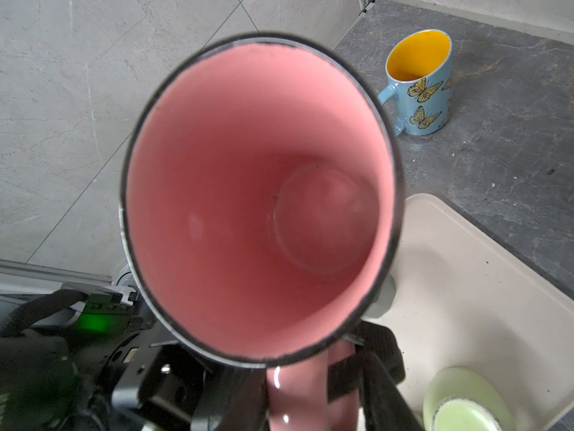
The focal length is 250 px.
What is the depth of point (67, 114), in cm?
46.0
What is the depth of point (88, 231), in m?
0.599
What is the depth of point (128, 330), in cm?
19.8
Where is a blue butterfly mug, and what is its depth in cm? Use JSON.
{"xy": [419, 60], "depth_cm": 37.6}
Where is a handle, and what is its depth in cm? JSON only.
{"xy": [387, 94], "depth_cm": 35.6}
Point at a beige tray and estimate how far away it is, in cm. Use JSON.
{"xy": [478, 314], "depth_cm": 30.9}
